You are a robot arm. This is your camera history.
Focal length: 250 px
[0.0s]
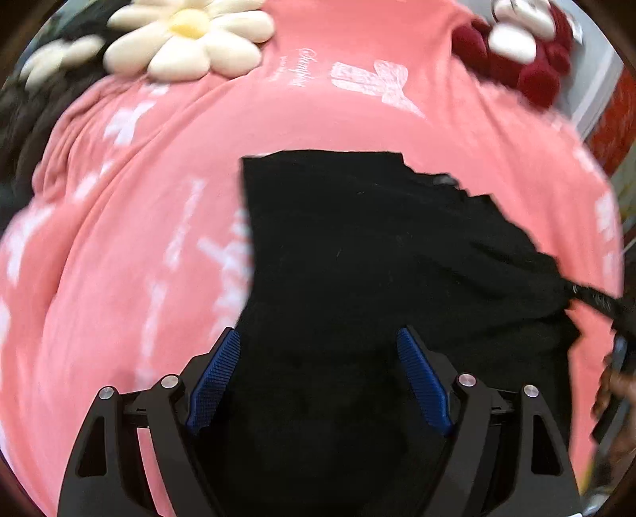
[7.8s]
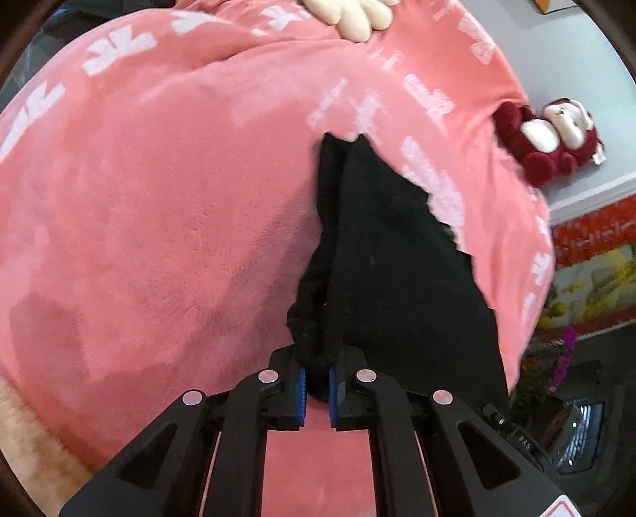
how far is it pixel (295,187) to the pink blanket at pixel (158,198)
Approx. 11.3 centimeters
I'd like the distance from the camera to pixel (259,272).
Approx. 17.1 centimeters
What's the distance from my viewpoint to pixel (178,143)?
Approx. 16.4 centimeters
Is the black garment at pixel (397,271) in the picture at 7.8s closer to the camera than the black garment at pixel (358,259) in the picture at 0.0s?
No
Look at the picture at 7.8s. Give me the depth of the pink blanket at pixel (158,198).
Approx. 14.7 centimeters
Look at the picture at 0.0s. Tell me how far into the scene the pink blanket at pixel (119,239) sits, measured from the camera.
Approx. 16.0 centimeters
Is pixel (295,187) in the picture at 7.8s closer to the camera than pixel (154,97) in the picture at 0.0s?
Yes
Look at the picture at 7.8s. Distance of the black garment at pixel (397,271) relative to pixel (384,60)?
Approx. 84.5 centimeters
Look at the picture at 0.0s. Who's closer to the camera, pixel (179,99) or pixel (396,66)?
Pixel (179,99)
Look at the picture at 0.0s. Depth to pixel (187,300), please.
Approx. 13.9 centimeters
